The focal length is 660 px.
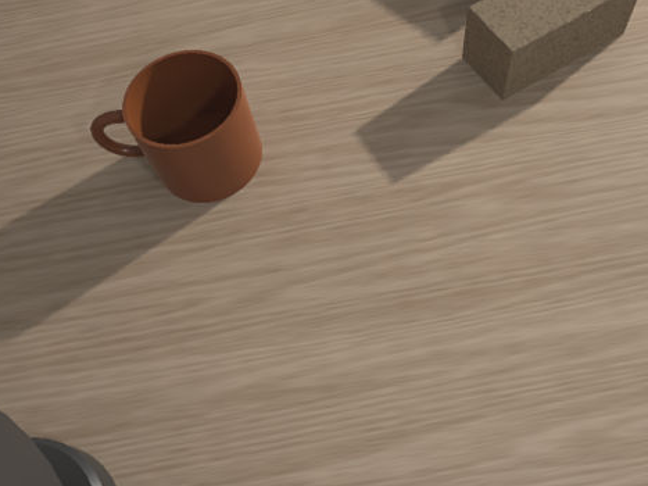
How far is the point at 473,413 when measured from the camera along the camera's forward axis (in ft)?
1.432

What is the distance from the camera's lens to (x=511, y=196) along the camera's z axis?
500 mm

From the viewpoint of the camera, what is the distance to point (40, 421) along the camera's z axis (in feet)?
1.525

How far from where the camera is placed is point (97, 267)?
512 millimetres

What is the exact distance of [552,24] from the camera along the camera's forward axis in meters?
0.492

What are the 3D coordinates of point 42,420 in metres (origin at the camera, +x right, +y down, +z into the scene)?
(-0.196, 0.123, 0.465)

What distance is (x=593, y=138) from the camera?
51.4cm

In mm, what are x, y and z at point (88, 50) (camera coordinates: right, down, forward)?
(-223, -182, 614)

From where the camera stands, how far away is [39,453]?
1.265 feet

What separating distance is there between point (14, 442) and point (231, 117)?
0.797ft

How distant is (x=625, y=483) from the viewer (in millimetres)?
410

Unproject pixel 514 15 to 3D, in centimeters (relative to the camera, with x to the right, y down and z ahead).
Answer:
(14.5, -17.4, 50.0)

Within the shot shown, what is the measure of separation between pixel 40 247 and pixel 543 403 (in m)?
0.391

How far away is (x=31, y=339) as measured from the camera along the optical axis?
0.492 meters

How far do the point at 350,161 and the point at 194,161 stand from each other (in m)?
0.127
